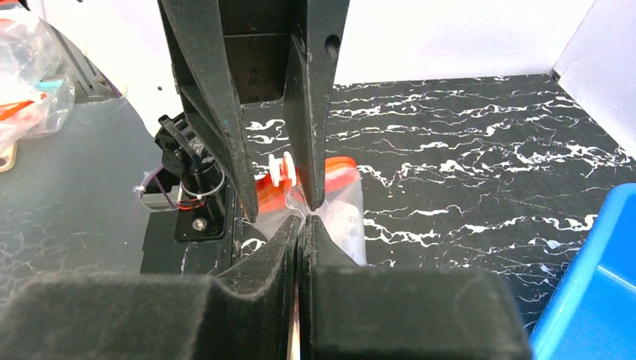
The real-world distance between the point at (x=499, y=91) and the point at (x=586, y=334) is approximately 49.8 cm.
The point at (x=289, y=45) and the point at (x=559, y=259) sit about 48.5 cm from each other.
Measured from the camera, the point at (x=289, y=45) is 17.0 cm away.
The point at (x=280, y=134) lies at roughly 59.7 cm from the camera.
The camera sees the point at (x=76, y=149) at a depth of 56.4 cm.
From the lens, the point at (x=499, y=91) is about 70.0 cm away.
